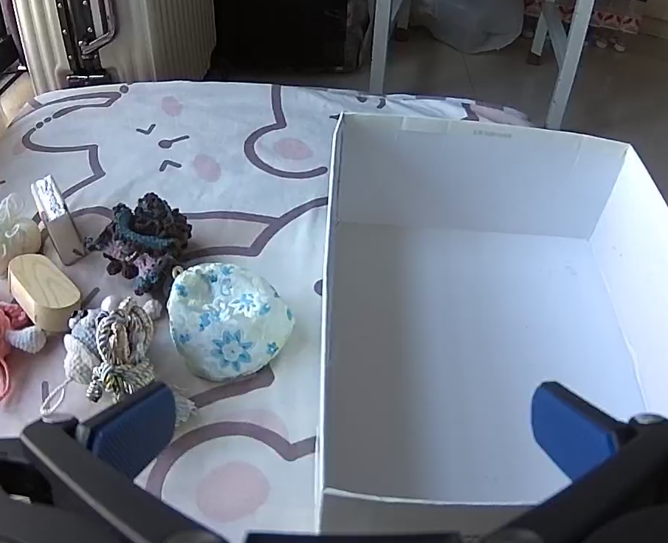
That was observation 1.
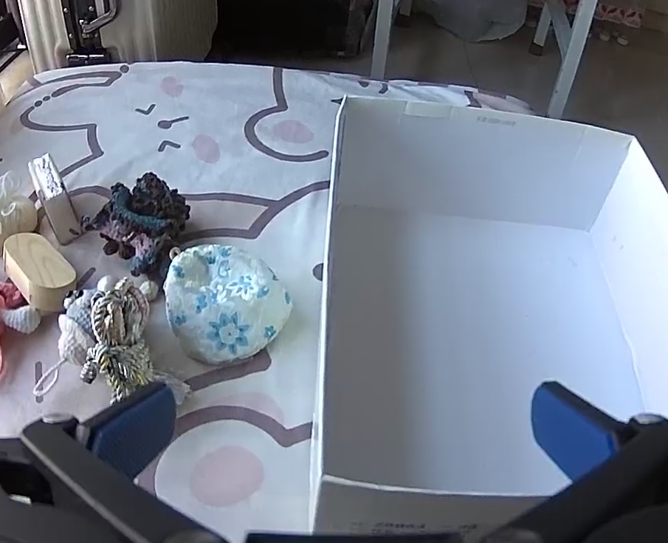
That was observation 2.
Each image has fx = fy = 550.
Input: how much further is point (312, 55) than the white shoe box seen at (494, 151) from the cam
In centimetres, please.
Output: 60.6 cm
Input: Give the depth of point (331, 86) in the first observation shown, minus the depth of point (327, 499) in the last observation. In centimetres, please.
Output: 81.6 cm
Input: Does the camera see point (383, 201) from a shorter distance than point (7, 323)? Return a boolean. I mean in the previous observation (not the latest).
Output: false
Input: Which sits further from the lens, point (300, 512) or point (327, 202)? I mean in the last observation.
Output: point (327, 202)
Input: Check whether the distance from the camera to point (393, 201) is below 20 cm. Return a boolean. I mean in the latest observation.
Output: false
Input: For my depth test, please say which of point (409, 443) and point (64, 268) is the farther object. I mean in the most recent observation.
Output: point (64, 268)
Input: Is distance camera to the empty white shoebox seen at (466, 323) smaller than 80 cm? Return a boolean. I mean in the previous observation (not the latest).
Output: true
